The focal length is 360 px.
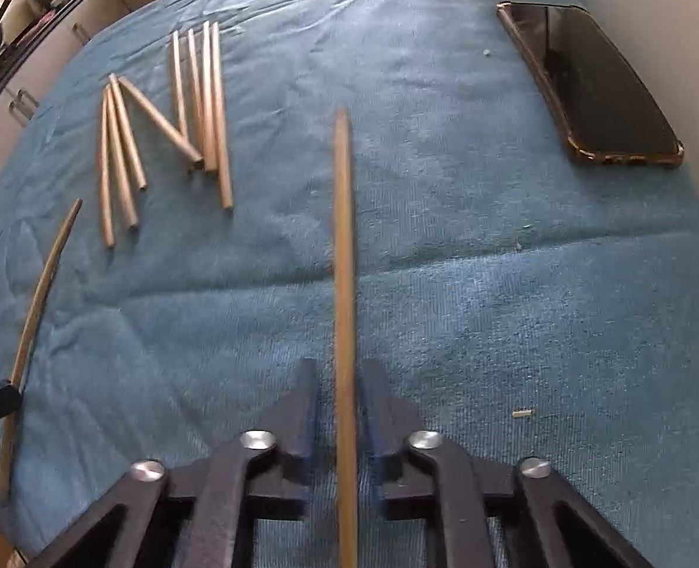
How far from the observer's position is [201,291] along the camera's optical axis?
0.164 metres

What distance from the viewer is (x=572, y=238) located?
136 millimetres

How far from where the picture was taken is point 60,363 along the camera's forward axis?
16.8cm

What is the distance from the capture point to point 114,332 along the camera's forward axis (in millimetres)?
166

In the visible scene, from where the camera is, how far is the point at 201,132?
0.669 ft

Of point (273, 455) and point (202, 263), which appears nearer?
point (273, 455)

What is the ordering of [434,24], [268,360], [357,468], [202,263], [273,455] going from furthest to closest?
[434,24]
[202,263]
[268,360]
[357,468]
[273,455]

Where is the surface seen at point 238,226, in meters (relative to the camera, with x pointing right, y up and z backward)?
(-0.055, 0.029, -0.173)

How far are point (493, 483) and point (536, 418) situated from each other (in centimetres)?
5.9

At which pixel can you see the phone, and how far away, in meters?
(589, 82), 0.153 meters

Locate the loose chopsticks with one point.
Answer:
(201, 106)

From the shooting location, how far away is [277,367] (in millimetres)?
143

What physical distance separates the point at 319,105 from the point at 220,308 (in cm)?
12.9

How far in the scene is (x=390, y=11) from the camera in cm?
22.1

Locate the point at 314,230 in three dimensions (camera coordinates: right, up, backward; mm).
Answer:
(-16, 24, -163)

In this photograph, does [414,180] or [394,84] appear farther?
[394,84]

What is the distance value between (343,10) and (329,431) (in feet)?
0.976

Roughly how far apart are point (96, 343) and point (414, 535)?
18.7cm

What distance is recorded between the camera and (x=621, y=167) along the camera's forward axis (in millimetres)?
140
